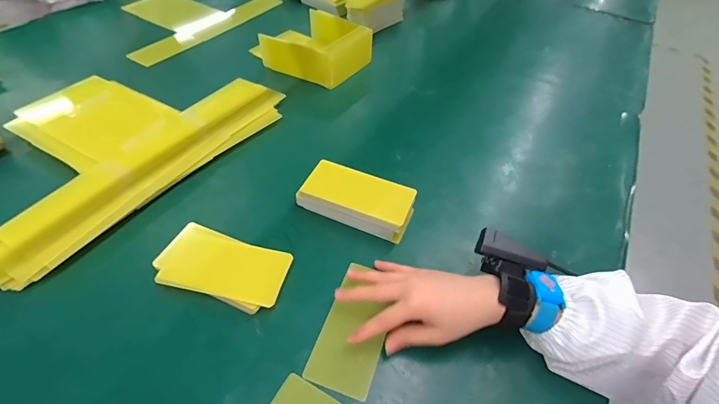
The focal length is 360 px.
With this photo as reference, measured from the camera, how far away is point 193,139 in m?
0.530

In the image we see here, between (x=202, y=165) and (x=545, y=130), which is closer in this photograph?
(x=202, y=165)

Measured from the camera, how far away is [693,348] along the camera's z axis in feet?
1.060

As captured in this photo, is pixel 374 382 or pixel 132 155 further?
pixel 132 155

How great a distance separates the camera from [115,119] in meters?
0.552

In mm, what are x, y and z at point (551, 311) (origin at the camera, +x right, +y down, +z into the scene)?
(183, 104, 345)

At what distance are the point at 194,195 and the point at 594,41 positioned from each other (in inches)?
37.90

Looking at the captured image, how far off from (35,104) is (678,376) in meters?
0.871

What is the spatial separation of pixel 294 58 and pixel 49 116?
399 millimetres

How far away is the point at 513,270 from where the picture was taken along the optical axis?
1.239ft

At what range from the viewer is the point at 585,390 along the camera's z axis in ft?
1.164

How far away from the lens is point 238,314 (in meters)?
0.390

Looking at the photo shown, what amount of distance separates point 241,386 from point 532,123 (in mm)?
630

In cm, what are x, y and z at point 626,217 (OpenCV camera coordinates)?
(37.0, 2.1, 50.0)

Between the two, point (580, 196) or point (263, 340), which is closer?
point (263, 340)

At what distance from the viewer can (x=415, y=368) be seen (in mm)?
368

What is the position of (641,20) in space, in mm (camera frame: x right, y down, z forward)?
(776, -500, 993)

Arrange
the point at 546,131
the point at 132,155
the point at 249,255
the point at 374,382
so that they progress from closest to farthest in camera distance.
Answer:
the point at 374,382 < the point at 249,255 < the point at 132,155 < the point at 546,131

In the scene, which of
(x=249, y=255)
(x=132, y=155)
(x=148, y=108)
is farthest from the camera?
(x=148, y=108)

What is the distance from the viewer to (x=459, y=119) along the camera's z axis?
0.655 meters

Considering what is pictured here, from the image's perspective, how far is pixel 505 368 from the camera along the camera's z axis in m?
0.371

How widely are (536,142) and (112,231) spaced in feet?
2.148

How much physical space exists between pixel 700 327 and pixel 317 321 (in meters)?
0.365
